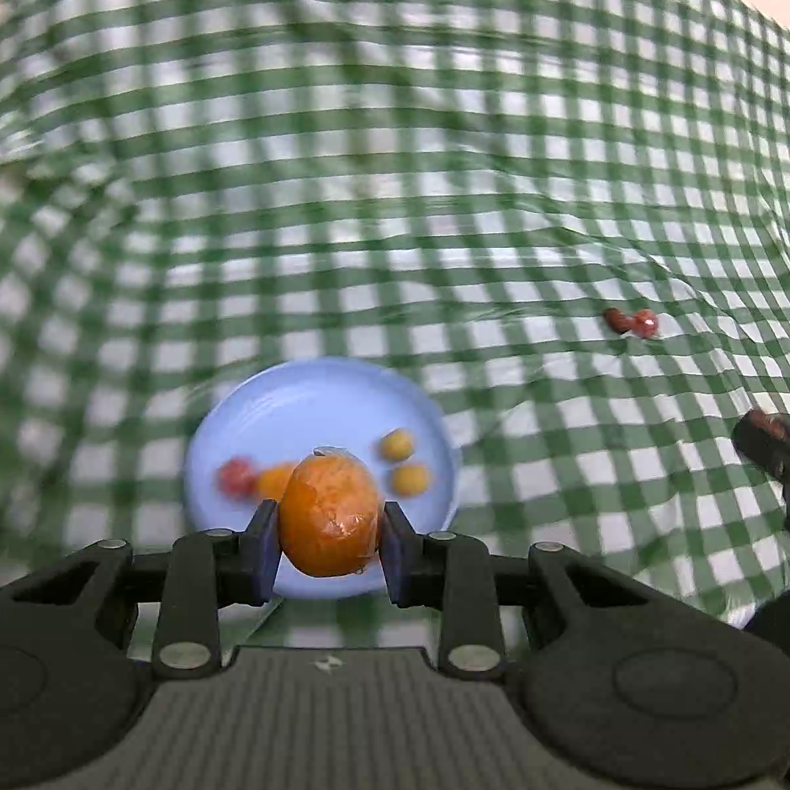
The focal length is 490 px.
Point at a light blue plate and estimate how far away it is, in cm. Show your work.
Pixel: (297, 406)
Opposite edges: (191, 443), (453, 446)
Size in pixels = √((453 − 191)² + (446 − 443)²) = 262 px
Real size ≈ 20.3 cm
Depth = focal length × real size ÷ size in pixels = 490 × 20.3 ÷ 262 = 38.0 cm
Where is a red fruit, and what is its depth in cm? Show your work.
Pixel: (238, 475)
Opposite edges: (237, 457), (237, 499)
Size in pixels = 499 − 457 = 42 px
Real size ≈ 3.1 cm
Depth = focal length × real size ÷ size in pixels = 490 × 3.1 ÷ 42 = 36.2 cm
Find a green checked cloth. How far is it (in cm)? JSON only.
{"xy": [414, 164], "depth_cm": 56.3}
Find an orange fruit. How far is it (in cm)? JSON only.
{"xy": [330, 505], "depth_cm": 13.7}
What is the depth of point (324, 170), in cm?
55.6
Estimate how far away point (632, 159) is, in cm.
55.6
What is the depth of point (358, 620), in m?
0.31
